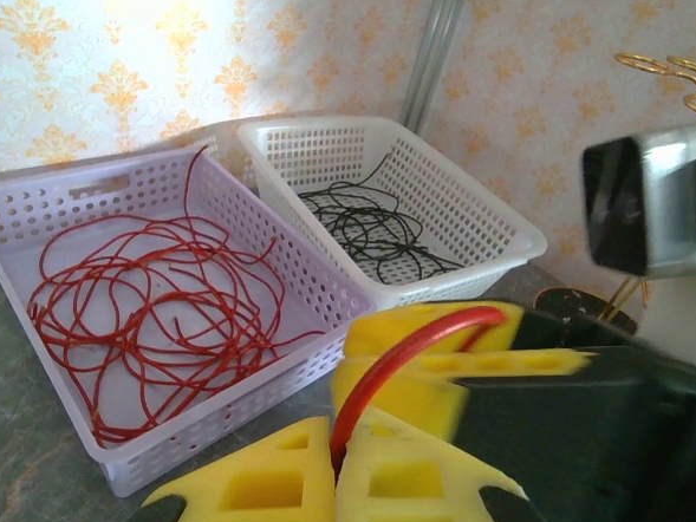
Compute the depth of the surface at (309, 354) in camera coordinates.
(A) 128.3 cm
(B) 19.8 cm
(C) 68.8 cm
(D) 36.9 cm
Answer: (D)
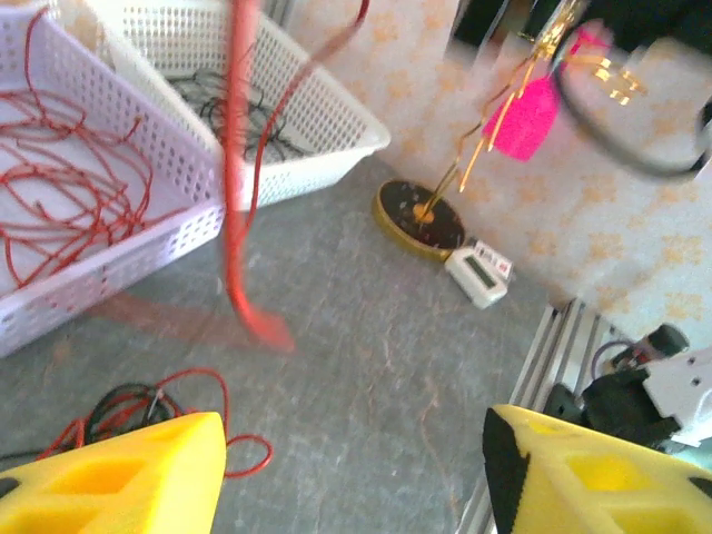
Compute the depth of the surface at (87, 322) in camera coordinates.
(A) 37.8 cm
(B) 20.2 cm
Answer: (A)
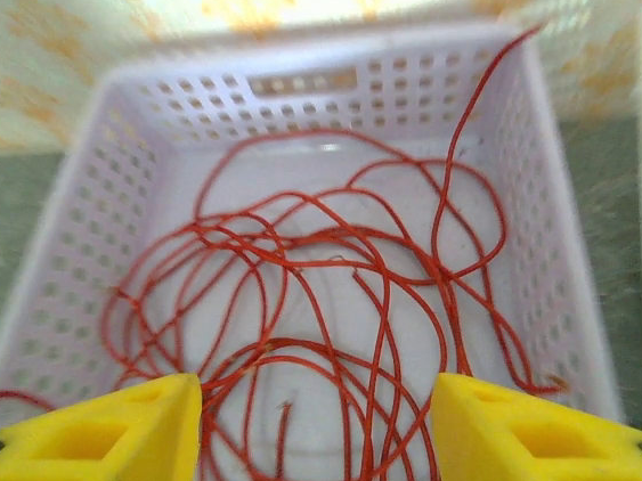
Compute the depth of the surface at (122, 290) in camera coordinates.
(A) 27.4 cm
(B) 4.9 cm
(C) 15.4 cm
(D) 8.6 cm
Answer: (A)
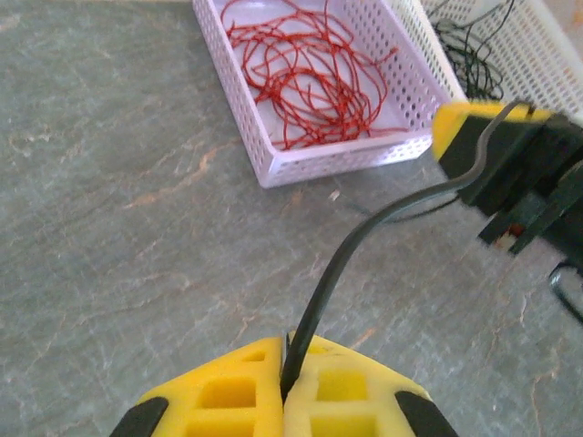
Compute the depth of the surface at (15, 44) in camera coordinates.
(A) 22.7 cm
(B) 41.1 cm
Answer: (B)
